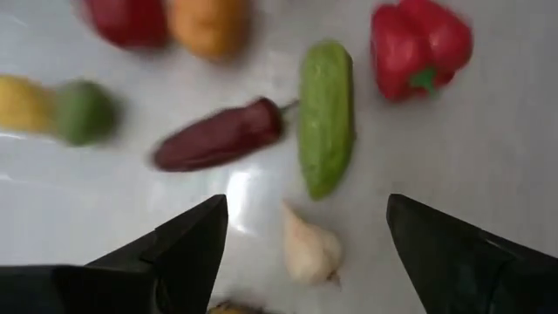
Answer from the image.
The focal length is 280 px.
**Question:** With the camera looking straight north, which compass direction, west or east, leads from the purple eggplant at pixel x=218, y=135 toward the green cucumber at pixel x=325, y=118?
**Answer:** east

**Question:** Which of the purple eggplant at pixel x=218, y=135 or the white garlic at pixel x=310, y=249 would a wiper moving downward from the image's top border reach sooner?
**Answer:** the purple eggplant

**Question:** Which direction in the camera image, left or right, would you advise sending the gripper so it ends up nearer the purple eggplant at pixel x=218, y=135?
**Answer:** left

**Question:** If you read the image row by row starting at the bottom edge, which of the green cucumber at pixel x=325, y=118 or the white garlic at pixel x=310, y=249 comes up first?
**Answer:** the white garlic

